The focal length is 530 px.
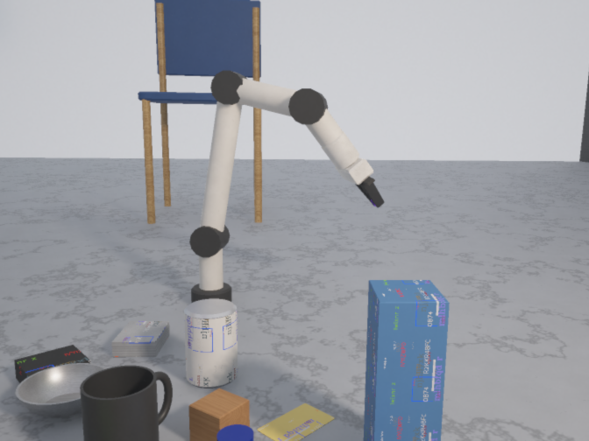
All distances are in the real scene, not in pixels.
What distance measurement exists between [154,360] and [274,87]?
505 millimetres

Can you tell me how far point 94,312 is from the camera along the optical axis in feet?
3.474

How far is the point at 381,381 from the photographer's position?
521mm

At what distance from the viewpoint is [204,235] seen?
3.446 feet

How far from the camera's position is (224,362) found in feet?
2.486

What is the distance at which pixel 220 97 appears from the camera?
0.995 metres

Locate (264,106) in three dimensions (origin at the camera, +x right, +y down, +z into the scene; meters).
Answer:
(-0.054, -0.207, 0.970)

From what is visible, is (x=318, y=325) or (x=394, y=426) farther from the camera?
(x=318, y=325)

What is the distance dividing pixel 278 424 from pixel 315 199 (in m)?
1.894

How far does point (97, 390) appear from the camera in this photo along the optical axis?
60.5 centimetres

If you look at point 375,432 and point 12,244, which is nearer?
point 375,432

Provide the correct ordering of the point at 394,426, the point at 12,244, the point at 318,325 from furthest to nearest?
1. the point at 12,244
2. the point at 318,325
3. the point at 394,426

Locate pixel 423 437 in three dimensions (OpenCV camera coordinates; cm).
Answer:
(13.1, 22.0, 53.3)

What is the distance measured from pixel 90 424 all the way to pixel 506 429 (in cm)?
48.3

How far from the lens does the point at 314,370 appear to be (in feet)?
2.662

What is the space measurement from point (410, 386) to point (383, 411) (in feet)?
0.123

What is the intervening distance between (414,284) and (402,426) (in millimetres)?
143

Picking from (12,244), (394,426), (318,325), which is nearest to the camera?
(394,426)

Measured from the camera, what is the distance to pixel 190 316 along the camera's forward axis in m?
0.745

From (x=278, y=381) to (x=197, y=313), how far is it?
0.157m

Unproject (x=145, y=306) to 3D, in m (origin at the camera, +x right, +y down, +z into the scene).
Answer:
(-0.298, 0.173, 1.092)

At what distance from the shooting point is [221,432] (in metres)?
0.444
